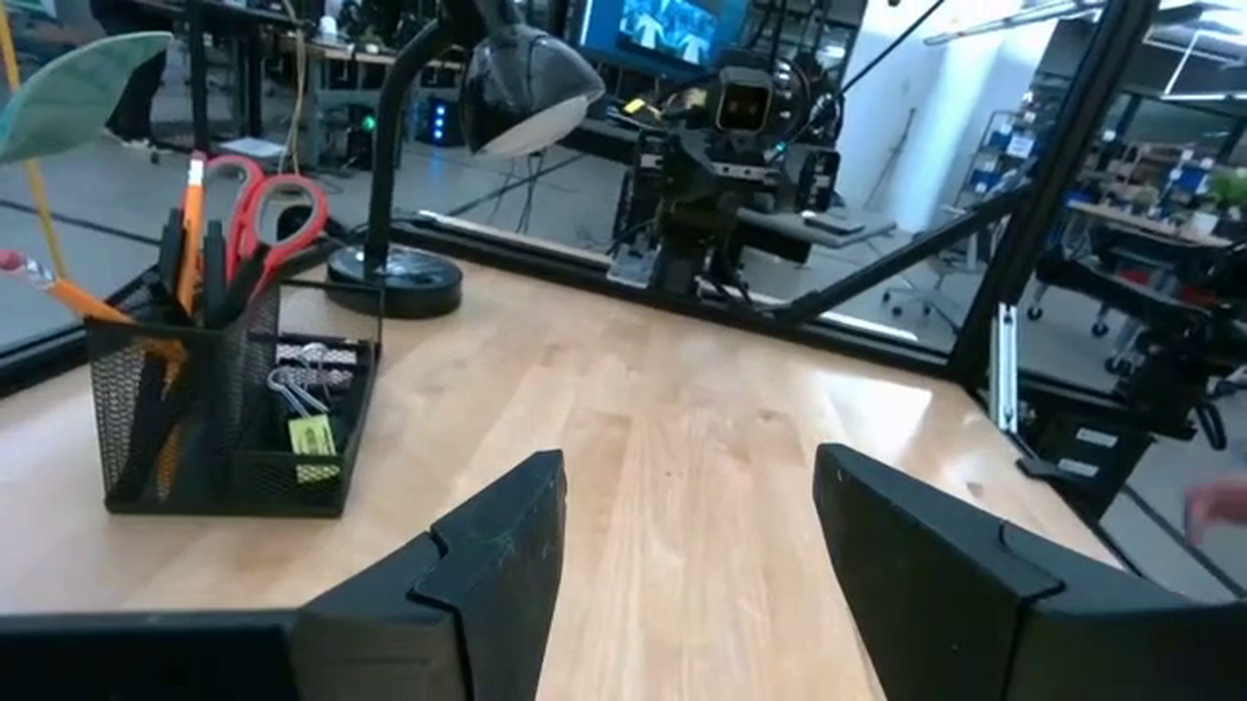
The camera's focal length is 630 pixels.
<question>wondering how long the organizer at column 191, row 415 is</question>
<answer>Approximately 0.142 m.</answer>
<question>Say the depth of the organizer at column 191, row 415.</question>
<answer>Approximately 0.299 m.</answer>
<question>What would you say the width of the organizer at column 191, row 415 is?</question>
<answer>Something like 0.096 m.</answer>
